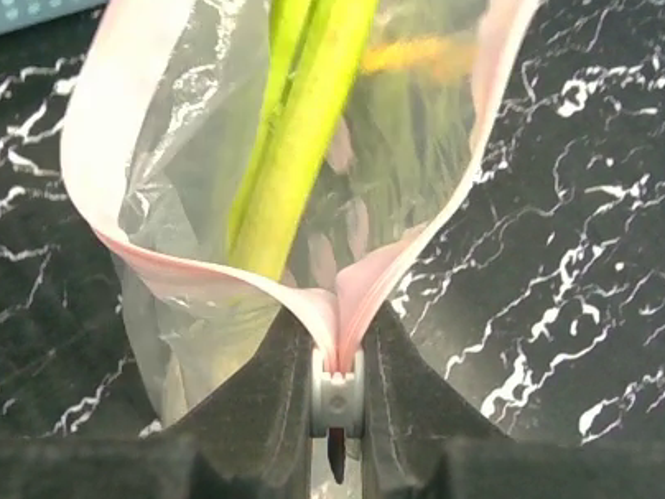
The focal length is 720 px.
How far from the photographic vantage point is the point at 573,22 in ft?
2.035

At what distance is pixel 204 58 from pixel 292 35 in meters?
0.021

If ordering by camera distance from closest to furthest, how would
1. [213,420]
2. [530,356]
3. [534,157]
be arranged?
1. [213,420]
2. [530,356]
3. [534,157]

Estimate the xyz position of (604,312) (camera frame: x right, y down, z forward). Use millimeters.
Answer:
(203, 46, 528)

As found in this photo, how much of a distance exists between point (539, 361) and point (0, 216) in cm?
37.2

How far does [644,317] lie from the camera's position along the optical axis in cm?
53.5

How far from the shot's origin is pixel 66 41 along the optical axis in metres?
0.503

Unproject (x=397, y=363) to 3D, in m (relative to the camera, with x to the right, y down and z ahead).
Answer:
(0.010, 0.017, 0.106)

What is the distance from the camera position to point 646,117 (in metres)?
0.602

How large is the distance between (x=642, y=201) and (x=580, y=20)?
17.6 cm

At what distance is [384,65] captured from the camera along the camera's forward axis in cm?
17.0

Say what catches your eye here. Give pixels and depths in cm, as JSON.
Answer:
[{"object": "leek", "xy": [310, 116], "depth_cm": 16.3}]

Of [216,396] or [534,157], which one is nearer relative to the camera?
[216,396]

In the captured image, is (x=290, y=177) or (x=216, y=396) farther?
(x=290, y=177)

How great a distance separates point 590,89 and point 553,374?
0.252 m

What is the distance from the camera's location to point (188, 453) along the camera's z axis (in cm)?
3.6

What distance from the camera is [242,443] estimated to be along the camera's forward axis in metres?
0.078

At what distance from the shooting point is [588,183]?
22.24 inches
